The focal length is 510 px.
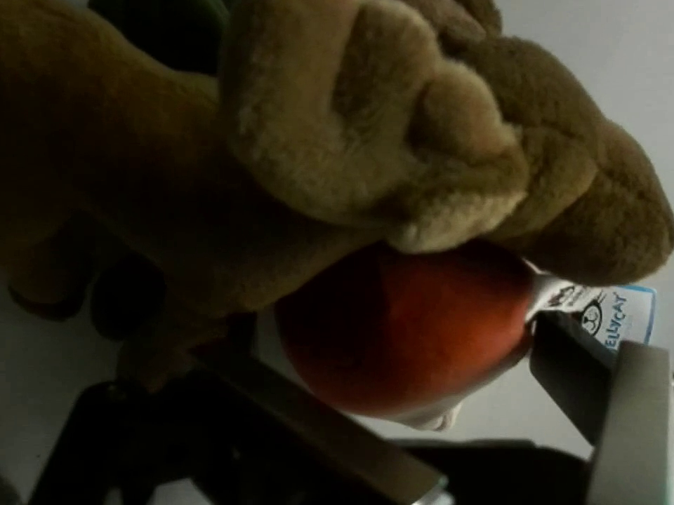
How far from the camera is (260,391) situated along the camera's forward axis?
10.2 cm

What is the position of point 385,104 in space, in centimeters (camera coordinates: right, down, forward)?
(0.8, -2.5, 8.9)

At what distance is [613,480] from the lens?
7.8 cm

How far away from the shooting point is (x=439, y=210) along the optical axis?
9.5 cm

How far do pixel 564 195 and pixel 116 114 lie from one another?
102 mm

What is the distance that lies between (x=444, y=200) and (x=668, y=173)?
158 mm

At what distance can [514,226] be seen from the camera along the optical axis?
116mm

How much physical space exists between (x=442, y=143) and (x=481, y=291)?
0.056 meters

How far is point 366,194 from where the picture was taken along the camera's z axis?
95mm

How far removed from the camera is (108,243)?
19.4 centimetres

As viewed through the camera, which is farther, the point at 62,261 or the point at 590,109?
the point at 62,261

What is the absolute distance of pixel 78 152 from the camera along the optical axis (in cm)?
11.9

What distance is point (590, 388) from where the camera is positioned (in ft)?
0.448

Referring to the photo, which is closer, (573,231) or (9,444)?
(573,231)

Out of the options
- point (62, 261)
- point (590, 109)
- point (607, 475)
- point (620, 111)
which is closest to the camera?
point (607, 475)

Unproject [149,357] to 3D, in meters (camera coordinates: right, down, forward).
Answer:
(-0.063, 0.035, 0.168)

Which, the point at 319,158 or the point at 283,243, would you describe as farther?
the point at 283,243

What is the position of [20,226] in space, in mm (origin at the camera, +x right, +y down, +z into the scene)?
(-90, -7, 141)

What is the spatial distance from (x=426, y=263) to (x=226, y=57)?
0.245 feet

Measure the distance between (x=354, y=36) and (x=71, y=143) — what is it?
2.92 inches

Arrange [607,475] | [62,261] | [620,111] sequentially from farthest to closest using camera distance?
[620,111] > [62,261] > [607,475]

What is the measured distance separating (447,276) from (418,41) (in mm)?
67

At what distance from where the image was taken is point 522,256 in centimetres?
13.5
